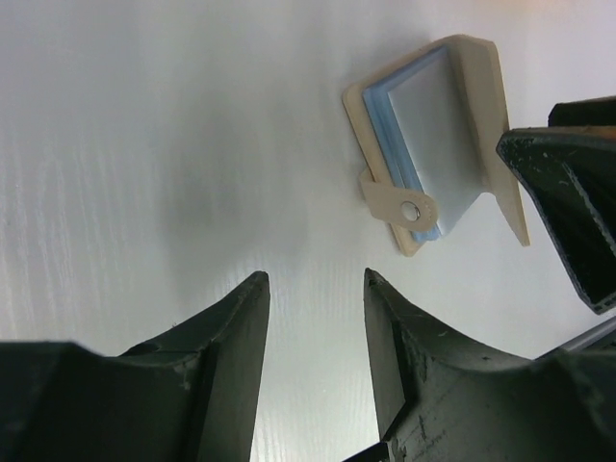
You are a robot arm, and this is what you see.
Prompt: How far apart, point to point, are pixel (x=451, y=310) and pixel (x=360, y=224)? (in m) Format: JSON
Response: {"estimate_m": 0.108}

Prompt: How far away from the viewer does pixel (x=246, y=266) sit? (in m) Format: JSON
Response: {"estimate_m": 0.174}

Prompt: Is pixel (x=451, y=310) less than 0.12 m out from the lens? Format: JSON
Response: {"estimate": false}

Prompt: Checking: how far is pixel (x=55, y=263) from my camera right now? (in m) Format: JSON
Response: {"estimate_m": 0.133}

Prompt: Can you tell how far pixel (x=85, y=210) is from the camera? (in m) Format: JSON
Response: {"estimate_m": 0.136}

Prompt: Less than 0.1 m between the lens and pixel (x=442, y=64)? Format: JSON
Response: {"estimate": false}

